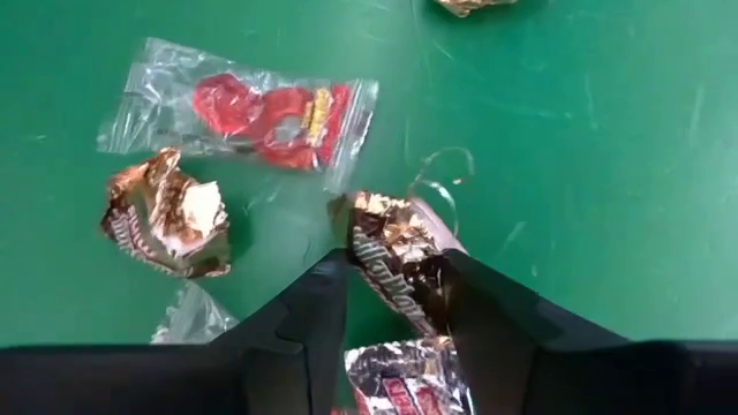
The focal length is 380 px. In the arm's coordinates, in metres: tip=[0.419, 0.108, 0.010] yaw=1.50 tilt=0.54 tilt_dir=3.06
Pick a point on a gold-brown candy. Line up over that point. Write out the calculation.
Gold-brown candy: at (392, 256)
Going straight down, the gripper lands at: (404, 270)
Offset right in the image: about -0.004 m
Offset up in the image: about 0.004 m
Image right, in the arm's axes = (cos(yaw), sin(yaw)) = (cos(1.50), sin(1.50)) = (0.071, 0.997)
Image up, in the arm's axes = (-sin(yaw), cos(yaw)) = (-0.997, 0.071)
Move = offset right * image right + offset up * image up = -0.004 * (0.071, 0.997) + 0.004 * (-0.997, 0.071) = (-0.004, -0.004) m
Goal = tip + move = (0.419, 0.108) + (-0.004, -0.004) = (0.415, 0.104) m
Distance to move = sqrt((-0.004)^2 + (-0.004)^2) = 0.006 m
Lined up before the move (within 0.02 m)? 0.006 < 0.02, so yes
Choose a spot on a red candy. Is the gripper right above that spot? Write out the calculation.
Red candy: at (263, 110)
Going straight down, the gripper lands at: (404, 270)
Offset right in the image: about -0.043 m
Offset up in the image: about 0.049 m
Image right, in the arm's axes = (cos(yaw), sin(yaw)) = (cos(1.50), sin(1.50)) = (0.071, 0.997)
Image up, in the arm's axes = (-sin(yaw), cos(yaw)) = (-0.997, 0.071)
Move = offset right * image right + offset up * image up = -0.043 * (0.071, 0.997) + 0.049 * (-0.997, 0.071) = (-0.052, -0.039) m
Goal = tip + move = (0.419, 0.108) + (-0.052, -0.039) = (0.367, 0.069) m
Distance to move = sqrt((-0.052)^2 + (-0.039)^2) = 0.065 m
Lined up (within 0.02 m)? 0.065 >= 0.02, so no
